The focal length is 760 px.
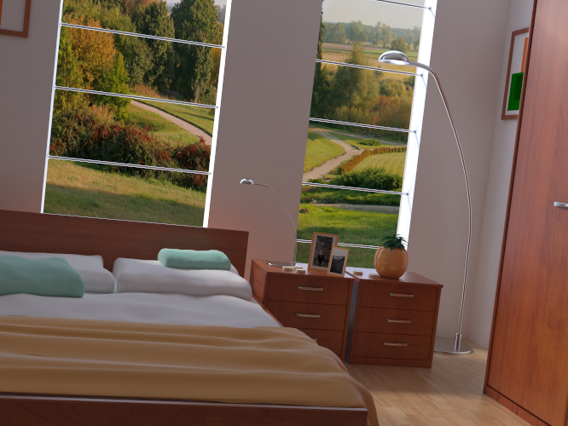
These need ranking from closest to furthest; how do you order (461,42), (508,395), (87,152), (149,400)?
1. (149,400)
2. (508,395)
3. (461,42)
4. (87,152)

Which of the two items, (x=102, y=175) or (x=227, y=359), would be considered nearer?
(x=227, y=359)

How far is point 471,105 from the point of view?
14.7 feet

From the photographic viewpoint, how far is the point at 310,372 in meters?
2.32

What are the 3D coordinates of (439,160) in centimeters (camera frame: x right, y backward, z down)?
(92, -448, -31)

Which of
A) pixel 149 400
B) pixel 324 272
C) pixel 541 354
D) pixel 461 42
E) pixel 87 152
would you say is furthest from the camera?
pixel 87 152

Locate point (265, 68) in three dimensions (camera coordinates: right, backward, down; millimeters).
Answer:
(-102, -4188, -804)

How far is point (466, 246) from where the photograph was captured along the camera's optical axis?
4569mm

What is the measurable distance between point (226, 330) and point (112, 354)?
48 cm

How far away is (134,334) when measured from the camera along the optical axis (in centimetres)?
246

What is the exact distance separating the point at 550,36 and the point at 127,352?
2.19 meters

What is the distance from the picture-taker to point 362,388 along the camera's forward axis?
2.31 metres

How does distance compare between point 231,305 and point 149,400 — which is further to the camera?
point 231,305

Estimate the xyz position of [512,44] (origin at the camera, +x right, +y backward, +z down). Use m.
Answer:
(1.32, -4.39, -0.98)

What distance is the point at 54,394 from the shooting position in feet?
6.45

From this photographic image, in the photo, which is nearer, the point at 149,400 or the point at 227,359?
the point at 149,400

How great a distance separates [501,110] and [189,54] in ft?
8.95

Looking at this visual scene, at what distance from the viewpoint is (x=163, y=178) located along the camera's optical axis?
619 cm

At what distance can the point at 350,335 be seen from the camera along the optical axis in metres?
3.74

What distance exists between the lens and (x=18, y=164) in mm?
3942

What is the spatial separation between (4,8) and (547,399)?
3163mm

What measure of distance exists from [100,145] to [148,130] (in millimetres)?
405

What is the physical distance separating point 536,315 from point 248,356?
138 centimetres
